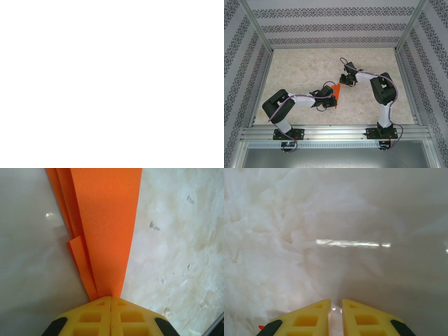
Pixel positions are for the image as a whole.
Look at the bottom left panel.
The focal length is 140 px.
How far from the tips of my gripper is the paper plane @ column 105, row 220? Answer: The separation between the fingertips and the paper plane @ column 105, row 220 measures 56 mm.
